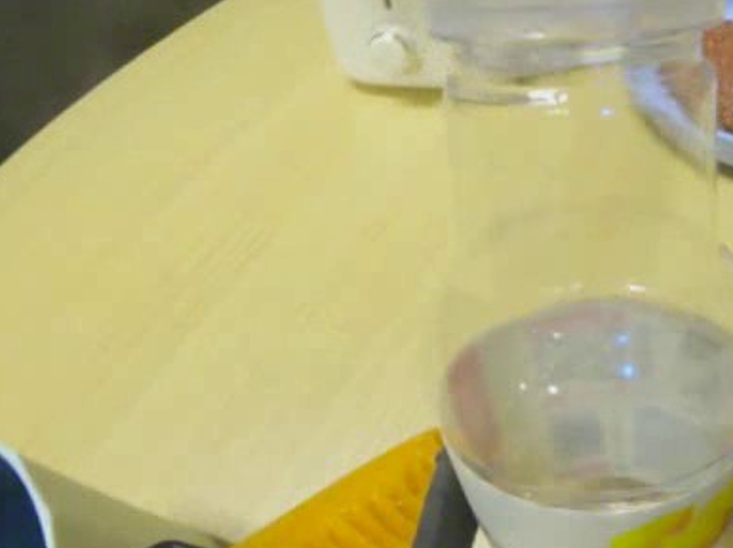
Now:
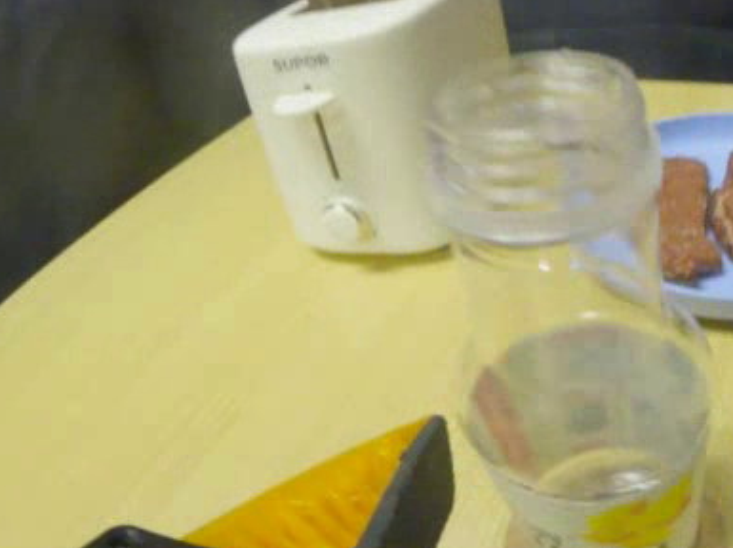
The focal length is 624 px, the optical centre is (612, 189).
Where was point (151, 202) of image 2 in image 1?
[179, 51]
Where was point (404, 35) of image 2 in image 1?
out of view
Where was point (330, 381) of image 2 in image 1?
[359, 215]
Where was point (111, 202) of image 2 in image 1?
[136, 55]
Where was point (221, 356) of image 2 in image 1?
[246, 193]
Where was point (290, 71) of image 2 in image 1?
out of view
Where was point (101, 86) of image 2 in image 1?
out of view
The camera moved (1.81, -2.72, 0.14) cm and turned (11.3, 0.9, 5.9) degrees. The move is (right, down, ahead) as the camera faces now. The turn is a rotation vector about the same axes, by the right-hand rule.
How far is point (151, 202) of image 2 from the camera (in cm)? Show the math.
In image 1: (179, 51)
Lens distortion: too large to triangulate
Depth by eye ≈ 49.0 cm
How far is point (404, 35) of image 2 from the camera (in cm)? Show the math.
In image 1: out of view, so can't triangulate
Depth by eye ≈ 30.2 cm
